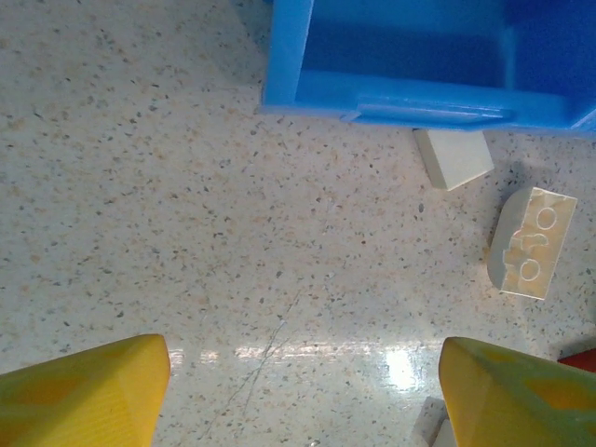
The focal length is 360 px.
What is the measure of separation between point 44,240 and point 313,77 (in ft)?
0.531

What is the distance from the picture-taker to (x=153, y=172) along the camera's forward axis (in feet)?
0.633

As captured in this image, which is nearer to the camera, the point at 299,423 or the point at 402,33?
the point at 402,33

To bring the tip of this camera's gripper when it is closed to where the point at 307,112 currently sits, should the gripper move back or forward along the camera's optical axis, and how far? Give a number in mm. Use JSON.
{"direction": "forward", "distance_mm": 65}

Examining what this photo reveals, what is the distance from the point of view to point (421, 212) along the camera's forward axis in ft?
0.727

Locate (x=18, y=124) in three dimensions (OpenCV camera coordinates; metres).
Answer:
(-0.139, -0.049, 0.179)

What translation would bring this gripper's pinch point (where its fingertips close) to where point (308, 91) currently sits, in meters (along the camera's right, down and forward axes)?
(0.003, -0.086, 0.051)

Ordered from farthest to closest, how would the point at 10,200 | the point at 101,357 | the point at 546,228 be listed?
the point at 546,228, the point at 10,200, the point at 101,357

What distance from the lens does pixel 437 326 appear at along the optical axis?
0.776ft

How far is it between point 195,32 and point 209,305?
0.148m

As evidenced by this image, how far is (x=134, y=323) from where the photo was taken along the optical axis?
204 millimetres

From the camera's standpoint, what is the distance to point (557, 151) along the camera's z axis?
23.0cm

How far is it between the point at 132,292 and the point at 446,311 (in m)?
0.193

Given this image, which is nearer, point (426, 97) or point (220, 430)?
point (426, 97)

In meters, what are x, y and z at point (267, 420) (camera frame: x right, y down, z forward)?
(-0.019, 0.124, 0.227)

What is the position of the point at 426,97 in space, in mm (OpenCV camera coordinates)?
(55, -53, 153)

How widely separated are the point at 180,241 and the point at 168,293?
0.031 meters

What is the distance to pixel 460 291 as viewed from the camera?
235 millimetres

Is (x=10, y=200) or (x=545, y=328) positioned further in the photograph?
(x=545, y=328)

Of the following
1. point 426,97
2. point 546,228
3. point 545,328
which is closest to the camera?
point 426,97

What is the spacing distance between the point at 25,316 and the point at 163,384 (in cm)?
15.4

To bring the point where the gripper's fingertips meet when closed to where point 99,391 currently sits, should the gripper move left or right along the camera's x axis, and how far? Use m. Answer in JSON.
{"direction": "left", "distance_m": 0.037}

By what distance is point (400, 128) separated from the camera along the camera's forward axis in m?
0.211

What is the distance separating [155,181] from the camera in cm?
19.4

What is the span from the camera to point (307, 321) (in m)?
0.221

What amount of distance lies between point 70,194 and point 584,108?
24.9 centimetres

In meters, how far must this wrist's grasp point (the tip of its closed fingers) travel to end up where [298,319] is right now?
0.129
